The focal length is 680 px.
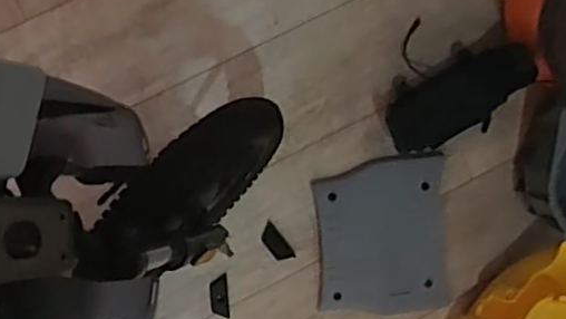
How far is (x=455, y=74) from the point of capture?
3.978ft

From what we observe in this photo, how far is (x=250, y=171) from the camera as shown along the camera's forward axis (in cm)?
108.1

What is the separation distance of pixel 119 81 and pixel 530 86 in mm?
696

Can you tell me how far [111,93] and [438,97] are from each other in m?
0.562

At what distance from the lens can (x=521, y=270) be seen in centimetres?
130.4

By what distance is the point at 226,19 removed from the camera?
1.140 metres

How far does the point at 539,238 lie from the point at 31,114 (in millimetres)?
1010

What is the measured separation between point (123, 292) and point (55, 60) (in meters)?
0.581

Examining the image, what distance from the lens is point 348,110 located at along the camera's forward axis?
1.218m

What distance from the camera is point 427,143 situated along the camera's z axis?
125.2 centimetres

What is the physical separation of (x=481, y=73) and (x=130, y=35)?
23.69 inches

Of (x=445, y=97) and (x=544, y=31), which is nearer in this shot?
(x=544, y=31)

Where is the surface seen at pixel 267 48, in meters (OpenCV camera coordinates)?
(-0.027, -0.190, 1.164)

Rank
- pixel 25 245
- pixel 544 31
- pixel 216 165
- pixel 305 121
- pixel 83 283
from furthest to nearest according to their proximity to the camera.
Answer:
pixel 305 121
pixel 544 31
pixel 216 165
pixel 83 283
pixel 25 245

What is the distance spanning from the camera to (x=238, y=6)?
114.2 centimetres

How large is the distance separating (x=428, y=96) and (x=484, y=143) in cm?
15.1

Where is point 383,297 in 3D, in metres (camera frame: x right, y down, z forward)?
(0.189, 0.262, 1.317)

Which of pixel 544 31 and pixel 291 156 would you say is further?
pixel 291 156

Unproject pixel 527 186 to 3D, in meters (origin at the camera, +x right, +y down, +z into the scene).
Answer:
(0.429, 0.049, 1.255)

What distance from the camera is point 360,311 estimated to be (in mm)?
1314

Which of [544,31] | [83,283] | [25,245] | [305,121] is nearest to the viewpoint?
[25,245]

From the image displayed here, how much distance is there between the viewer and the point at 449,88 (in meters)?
1.214
